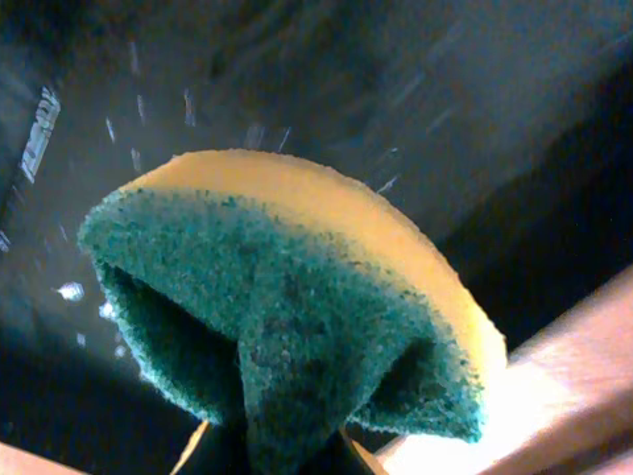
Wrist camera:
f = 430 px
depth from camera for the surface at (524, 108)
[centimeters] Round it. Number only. 18
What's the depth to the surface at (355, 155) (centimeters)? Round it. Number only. 19
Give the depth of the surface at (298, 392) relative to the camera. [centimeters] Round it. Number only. 7
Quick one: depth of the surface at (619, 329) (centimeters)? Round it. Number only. 24
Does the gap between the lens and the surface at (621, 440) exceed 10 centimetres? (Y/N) Y
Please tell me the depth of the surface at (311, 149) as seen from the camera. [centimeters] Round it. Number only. 18
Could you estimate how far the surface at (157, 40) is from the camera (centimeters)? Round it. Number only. 16
